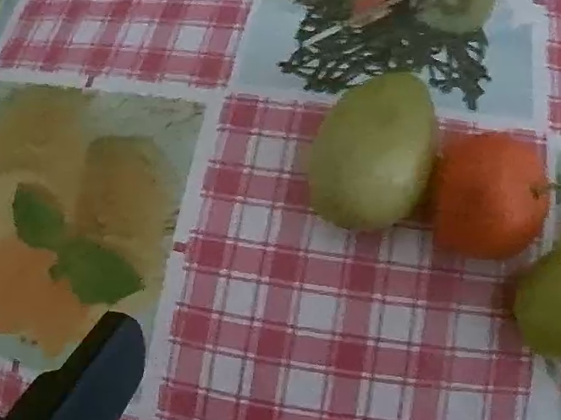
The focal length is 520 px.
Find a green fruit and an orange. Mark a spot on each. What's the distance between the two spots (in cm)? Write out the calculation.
Green fruit: at (371, 154), depth ≈ 15.1 cm
Orange: at (489, 181), depth ≈ 14.6 cm
Gap across the image ≈ 3.5 cm
Depth gap = 15.1 - 14.6 = 0.5 cm
Straight-line distance = √(gap across the image² + depth gap²) = √(3.5² + 0.5²) = 3.5 cm
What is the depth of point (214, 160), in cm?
18.8
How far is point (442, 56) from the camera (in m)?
0.20
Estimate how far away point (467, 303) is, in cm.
16.9
